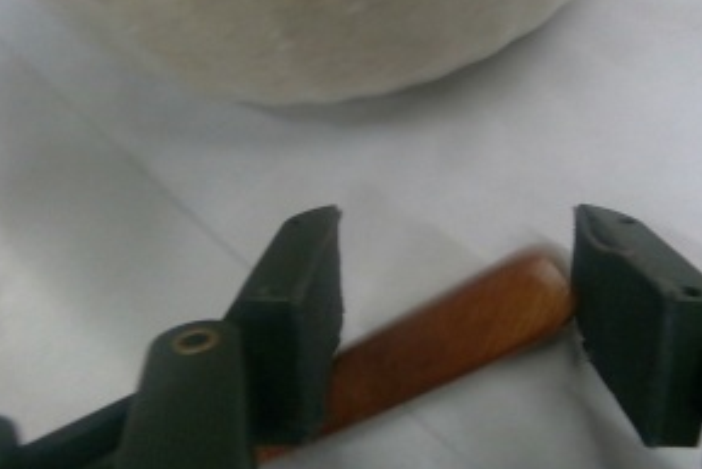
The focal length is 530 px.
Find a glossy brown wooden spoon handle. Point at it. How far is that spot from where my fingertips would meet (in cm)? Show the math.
Where the fingertips would meet: pixel (451, 248), depth: about 11.2 cm
Glossy brown wooden spoon handle: pixel (455, 329), depth: about 10.5 cm
Forward = object depth - fingertip depth = 10.5 - 11.2 = -0.7 cm
Right of the fingertips: about 0.0 cm
Down from the fingertips: about 1.6 cm
Total distance = sqrt(forward^2 + right^2 + down^2) = sqrt((-0.7)^2 + 0.0^2 + 1.6^2) = 1.7 cm
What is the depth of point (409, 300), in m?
0.115
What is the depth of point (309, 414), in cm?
7.4
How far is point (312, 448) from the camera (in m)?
0.106
